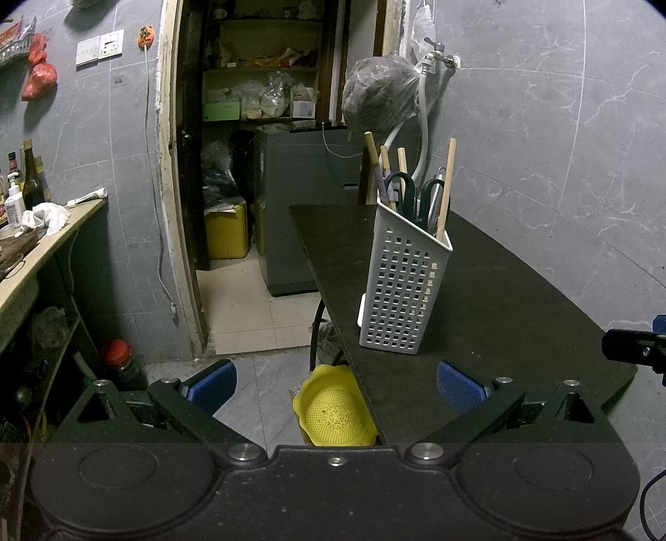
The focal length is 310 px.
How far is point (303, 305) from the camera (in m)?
1.631
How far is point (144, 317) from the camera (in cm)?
105.4
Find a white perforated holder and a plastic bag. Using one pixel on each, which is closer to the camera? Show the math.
White perforated holder: at (408, 261), depth ≈ 29.5 cm
Plastic bag: at (380, 87), depth ≈ 69.7 cm
Compare the depths: 29.5 < 69.7
Closer: white perforated holder
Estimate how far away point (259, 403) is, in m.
1.116
